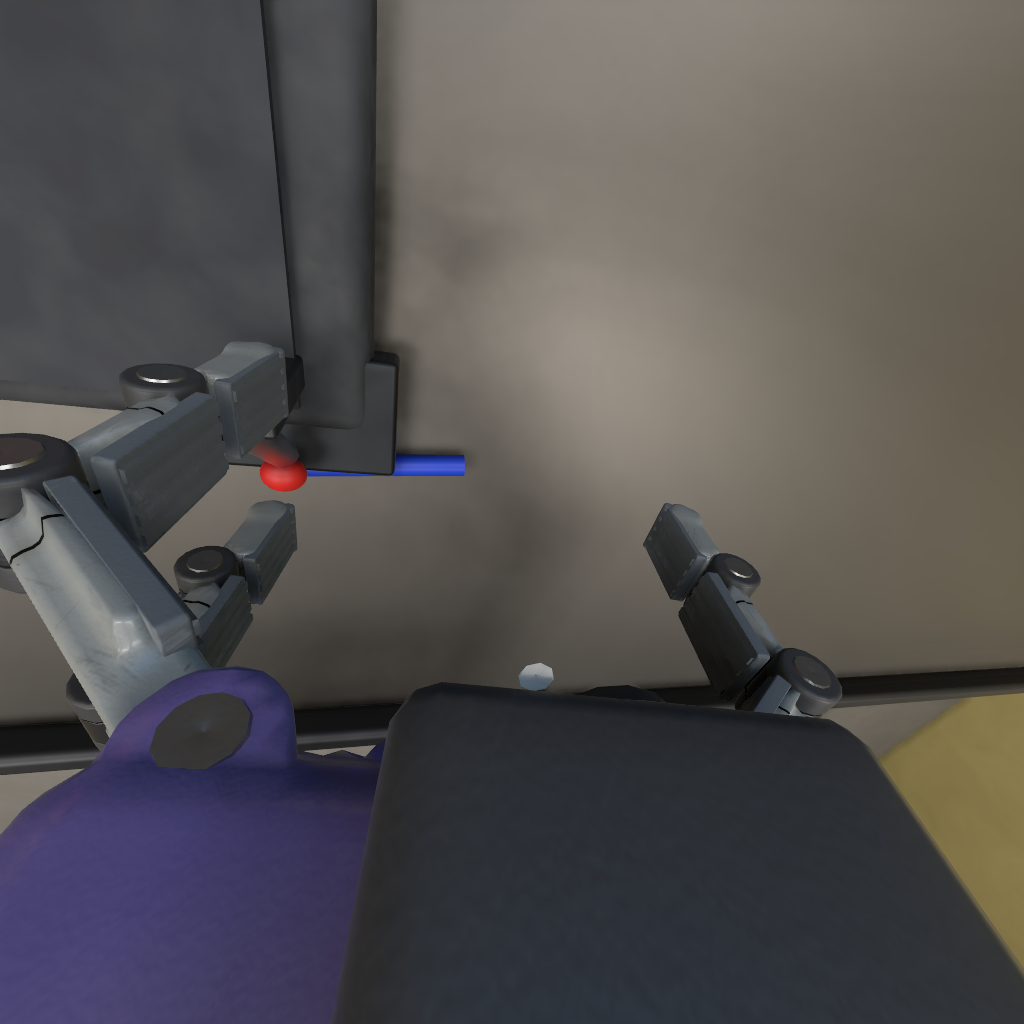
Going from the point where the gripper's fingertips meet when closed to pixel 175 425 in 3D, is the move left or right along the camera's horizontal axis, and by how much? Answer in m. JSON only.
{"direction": "left", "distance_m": 0.054}

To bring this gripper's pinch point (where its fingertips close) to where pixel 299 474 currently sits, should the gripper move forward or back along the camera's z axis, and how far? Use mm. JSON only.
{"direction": "forward", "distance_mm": 108}

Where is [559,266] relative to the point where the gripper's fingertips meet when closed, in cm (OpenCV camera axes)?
(3.8, -14.3, 11.1)

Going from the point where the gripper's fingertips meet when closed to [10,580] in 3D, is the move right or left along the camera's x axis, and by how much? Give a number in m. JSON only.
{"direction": "left", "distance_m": 0.068}

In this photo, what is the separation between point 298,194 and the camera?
201 millimetres

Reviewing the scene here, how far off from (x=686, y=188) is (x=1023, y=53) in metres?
0.194

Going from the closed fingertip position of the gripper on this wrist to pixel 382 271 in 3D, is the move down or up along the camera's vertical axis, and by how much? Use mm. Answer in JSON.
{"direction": "up", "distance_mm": 132}

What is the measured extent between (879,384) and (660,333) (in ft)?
0.687

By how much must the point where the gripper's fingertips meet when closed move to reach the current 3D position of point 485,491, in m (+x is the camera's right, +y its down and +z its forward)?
(-0.012, -0.010, 0.201)

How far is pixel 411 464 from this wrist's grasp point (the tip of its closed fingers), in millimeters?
173

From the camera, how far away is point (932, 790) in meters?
3.498

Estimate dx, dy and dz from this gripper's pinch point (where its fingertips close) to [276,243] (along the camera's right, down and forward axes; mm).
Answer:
(-102, -120, 51)

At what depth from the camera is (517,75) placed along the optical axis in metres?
0.211

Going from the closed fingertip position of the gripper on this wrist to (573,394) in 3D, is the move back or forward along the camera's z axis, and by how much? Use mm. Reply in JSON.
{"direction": "forward", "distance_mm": 163}

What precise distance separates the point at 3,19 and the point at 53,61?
14 millimetres

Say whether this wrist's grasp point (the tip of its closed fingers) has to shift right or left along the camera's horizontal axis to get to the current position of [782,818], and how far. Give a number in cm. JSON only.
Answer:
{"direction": "right", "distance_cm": 2.4}

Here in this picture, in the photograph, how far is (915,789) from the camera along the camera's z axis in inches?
142.14

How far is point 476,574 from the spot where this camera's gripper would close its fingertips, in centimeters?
26.6

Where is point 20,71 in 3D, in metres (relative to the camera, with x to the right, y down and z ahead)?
(-0.182, -0.164, 0.161)

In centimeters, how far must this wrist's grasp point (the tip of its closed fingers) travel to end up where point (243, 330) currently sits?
17.1
